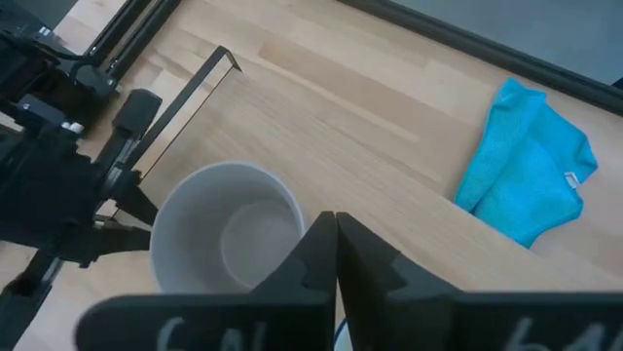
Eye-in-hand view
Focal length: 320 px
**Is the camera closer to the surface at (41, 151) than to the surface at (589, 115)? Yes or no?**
Yes

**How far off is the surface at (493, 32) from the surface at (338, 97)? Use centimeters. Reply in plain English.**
From the surface at (338, 97) to the surface at (493, 32) it is 24.2 centimeters.

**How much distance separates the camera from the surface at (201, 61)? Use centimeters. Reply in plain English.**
The distance between the lens and the surface at (201, 61) is 53.0 centimeters.

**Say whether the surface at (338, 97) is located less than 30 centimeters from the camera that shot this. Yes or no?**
No

